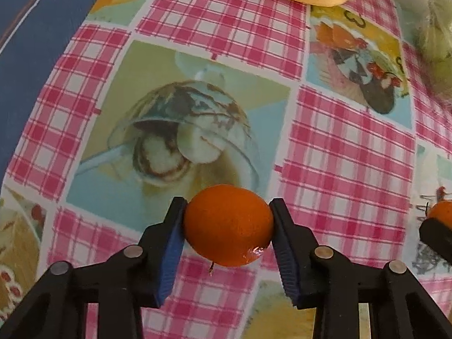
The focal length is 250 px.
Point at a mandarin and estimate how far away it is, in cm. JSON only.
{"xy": [228, 223], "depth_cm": 9.0}
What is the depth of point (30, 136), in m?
0.130
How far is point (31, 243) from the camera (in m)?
0.112
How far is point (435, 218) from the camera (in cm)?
12.2
